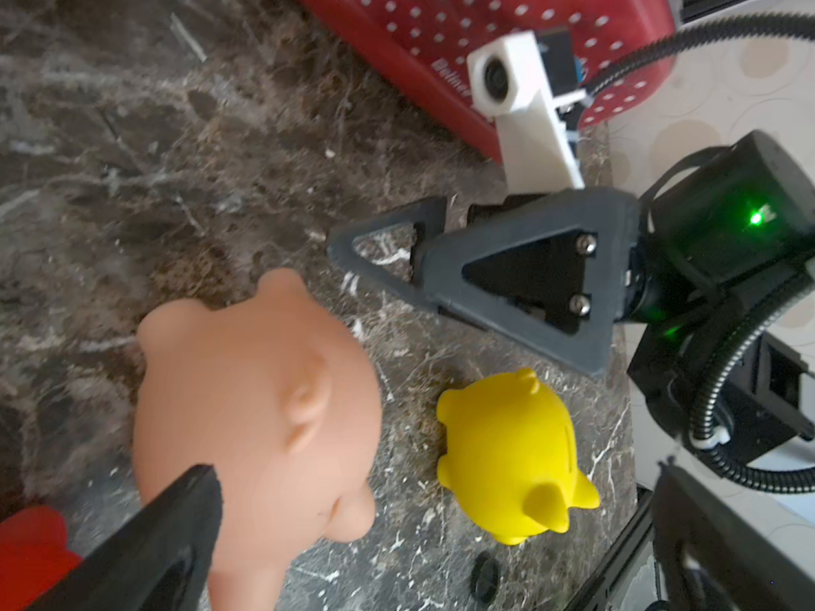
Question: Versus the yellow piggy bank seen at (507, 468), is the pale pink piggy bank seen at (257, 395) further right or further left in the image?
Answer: Left

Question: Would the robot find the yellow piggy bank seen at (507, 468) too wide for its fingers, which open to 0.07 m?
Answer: Yes

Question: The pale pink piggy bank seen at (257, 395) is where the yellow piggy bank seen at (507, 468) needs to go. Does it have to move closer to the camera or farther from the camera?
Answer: Closer

